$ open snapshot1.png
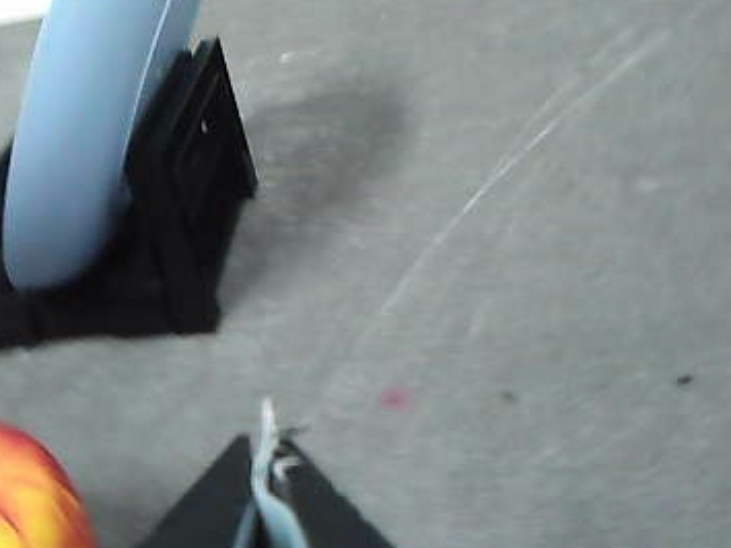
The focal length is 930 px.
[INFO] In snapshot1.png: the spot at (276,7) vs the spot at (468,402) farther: spot at (276,7)
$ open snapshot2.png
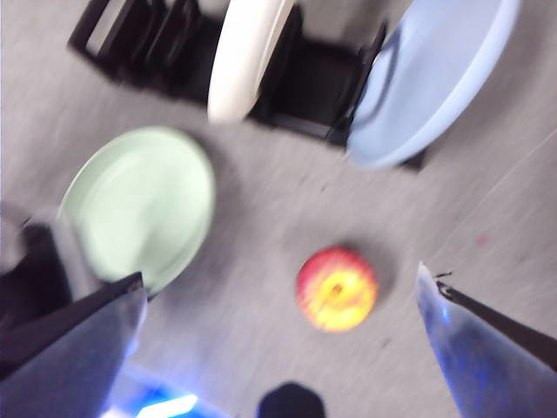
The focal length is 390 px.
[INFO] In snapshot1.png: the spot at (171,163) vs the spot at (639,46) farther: spot at (639,46)
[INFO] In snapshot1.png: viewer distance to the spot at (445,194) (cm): 42.1
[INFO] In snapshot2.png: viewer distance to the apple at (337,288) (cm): 32.9
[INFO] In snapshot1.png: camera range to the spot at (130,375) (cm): 35.1
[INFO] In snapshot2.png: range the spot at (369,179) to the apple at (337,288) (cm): 13.3
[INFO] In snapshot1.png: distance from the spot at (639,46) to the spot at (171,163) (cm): 28.4
